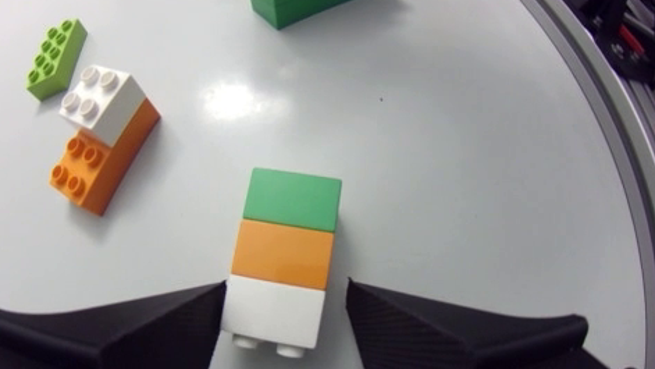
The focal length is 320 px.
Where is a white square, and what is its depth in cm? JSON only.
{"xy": [99, 106], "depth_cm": 11.9}
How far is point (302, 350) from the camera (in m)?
0.095
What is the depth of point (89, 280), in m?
0.134
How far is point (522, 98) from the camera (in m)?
0.148
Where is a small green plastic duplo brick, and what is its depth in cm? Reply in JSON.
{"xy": [50, 75], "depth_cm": 15.8}
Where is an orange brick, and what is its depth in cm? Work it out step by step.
Location: (281, 252)
Opposite edges: (236, 246), (328, 261)
Size in pixels = √((328 − 236)² + (261 − 246)²) = 93 px
Actual size ≈ 3.0 cm
Distance from the camera = focal length × actual size / size in pixels = 320 × 3.0 / 93 = 10.3 cm
